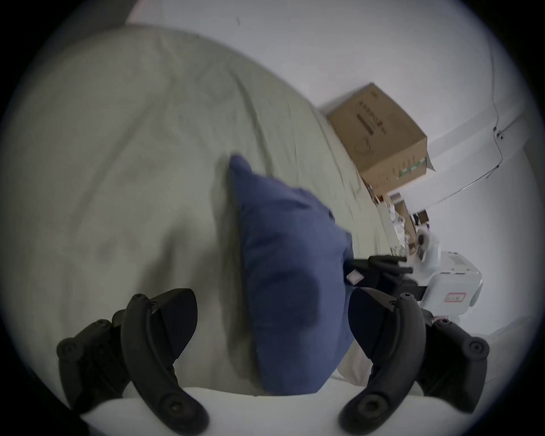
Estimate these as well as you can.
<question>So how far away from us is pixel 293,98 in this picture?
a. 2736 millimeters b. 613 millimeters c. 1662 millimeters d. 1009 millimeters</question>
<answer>b. 613 millimeters</answer>
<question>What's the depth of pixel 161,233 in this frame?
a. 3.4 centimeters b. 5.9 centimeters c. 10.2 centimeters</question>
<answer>c. 10.2 centimeters</answer>
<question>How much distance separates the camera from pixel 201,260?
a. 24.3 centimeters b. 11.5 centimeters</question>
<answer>b. 11.5 centimeters</answer>
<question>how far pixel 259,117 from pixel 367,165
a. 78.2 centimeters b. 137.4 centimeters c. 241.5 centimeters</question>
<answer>a. 78.2 centimeters</answer>
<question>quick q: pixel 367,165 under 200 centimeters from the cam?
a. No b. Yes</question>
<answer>b. Yes</answer>
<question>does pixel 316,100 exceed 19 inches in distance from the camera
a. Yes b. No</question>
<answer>a. Yes</answer>
